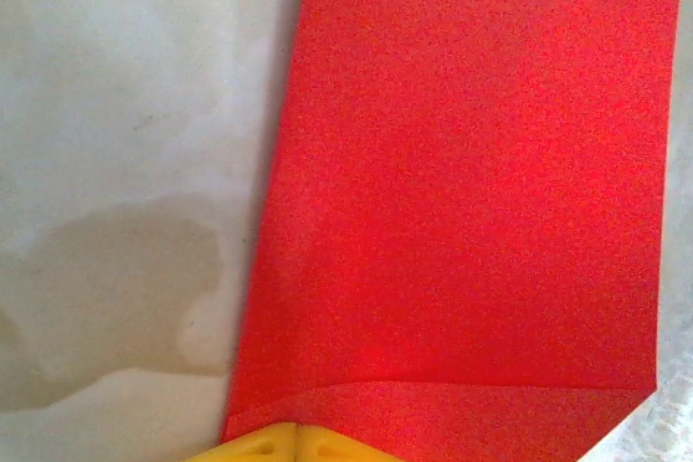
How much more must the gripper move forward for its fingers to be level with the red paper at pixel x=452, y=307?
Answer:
about 2.2 centimeters
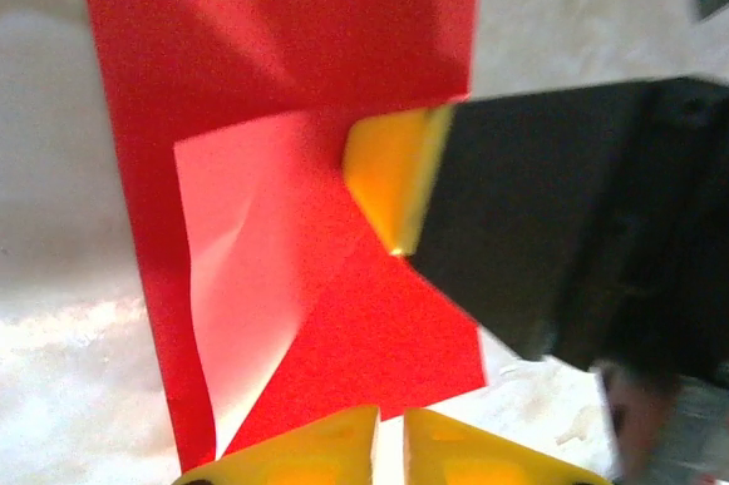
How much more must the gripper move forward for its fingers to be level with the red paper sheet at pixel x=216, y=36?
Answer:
about 4.5 centimeters
